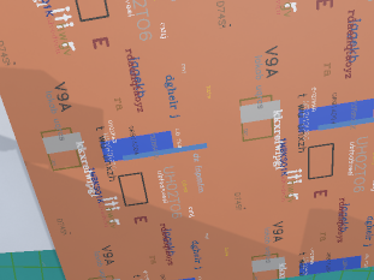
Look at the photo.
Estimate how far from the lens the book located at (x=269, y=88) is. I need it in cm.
18.1 cm.

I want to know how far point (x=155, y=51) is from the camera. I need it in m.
0.172 m.

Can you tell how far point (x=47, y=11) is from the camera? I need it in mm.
163 mm.

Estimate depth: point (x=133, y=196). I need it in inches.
7.8 in.

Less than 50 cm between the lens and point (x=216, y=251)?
Yes.

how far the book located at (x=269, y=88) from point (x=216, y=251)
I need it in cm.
7.9 cm.

